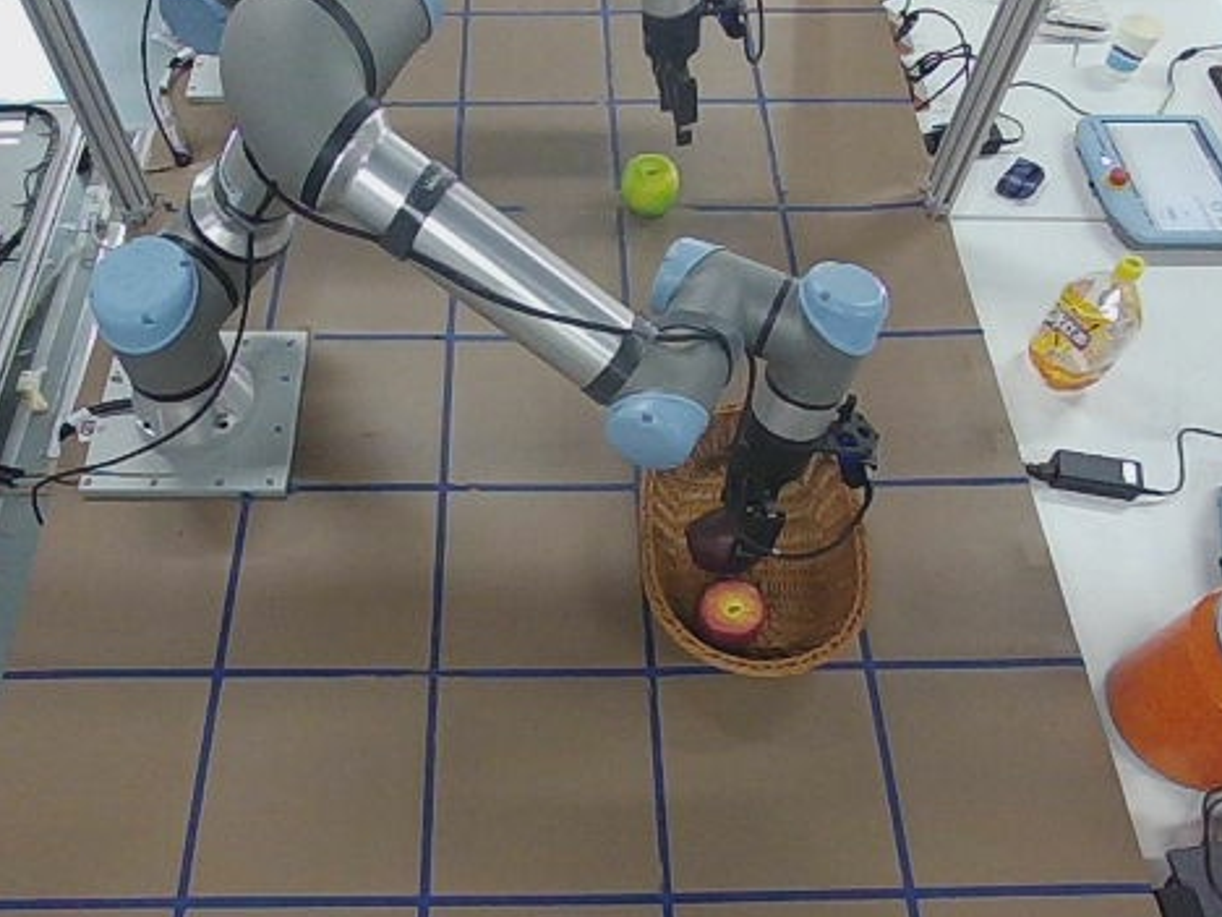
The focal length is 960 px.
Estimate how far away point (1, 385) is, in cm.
212.2
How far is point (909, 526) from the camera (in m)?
1.15
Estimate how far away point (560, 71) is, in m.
1.57
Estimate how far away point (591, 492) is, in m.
1.18
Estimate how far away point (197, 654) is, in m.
1.07
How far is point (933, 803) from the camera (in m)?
0.98
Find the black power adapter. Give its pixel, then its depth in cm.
(1103, 476), 126.0 cm
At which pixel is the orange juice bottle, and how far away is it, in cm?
(1095, 317), 125.8 cm
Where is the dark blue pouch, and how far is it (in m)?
(1024, 178), 1.520 m
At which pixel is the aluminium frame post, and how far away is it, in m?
(1019, 37), 1.171 m
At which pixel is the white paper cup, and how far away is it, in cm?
(1139, 35), 163.8 cm
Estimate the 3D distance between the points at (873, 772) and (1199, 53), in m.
1.55
